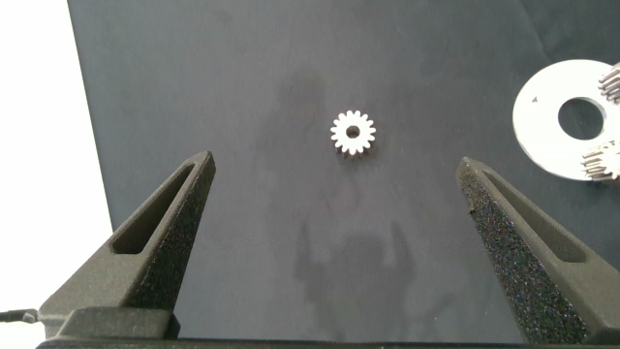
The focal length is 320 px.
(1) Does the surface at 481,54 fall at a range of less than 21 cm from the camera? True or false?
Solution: false
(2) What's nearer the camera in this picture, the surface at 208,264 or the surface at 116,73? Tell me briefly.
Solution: the surface at 208,264
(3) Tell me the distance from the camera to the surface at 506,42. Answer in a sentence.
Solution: It's 38.4 cm away.
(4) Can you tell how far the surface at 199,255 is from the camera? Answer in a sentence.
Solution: That's 39.2 cm.
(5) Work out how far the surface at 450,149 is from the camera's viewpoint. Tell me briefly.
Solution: Roughly 37.2 cm.
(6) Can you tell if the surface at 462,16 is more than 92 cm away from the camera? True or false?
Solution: false
